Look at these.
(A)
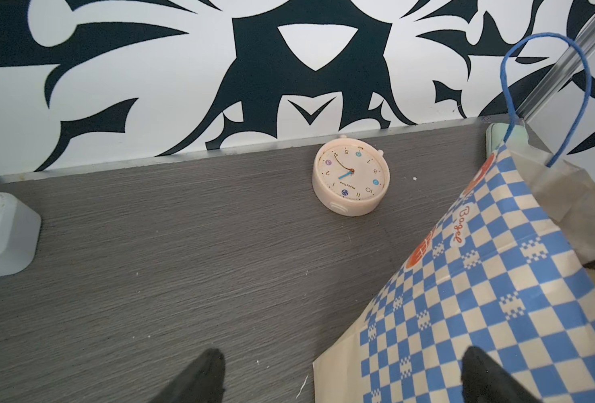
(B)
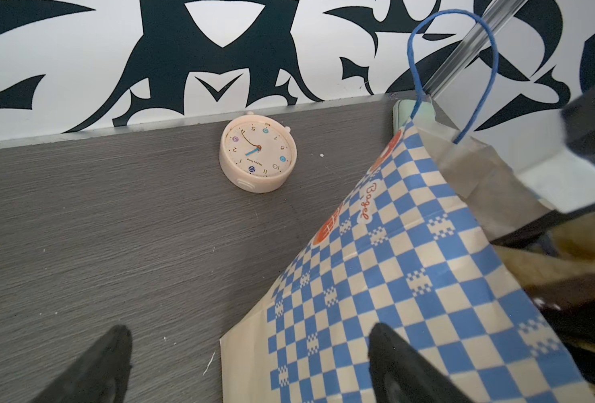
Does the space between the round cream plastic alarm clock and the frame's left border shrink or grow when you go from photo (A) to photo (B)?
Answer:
Shrink.
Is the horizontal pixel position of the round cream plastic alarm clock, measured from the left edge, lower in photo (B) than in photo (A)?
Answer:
Yes.
